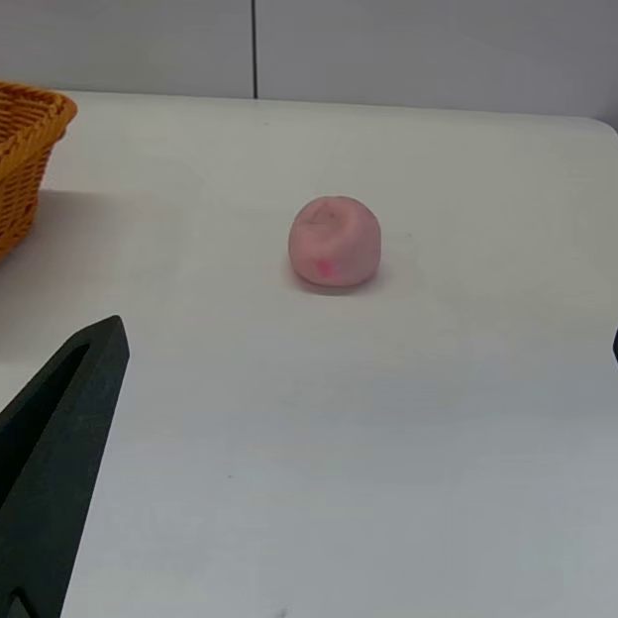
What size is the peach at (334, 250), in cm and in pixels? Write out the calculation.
Real size ≈ 6.1 cm
Endpoints: (334, 196), (334, 290)
Size in pixels = 290 - 196 = 94 px
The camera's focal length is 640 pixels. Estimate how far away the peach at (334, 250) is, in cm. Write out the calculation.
Distance from the camera = focal length · real size / size in pixels = 640 · 6.1 / 94 = 41.5 cm
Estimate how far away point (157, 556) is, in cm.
27.0
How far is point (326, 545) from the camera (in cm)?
27.5
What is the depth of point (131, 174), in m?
0.548
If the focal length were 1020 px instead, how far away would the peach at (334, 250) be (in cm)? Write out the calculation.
Distance from the camera = focal length · real size / size in pixels = 1020 · 6.1 / 94 = 66.2 cm
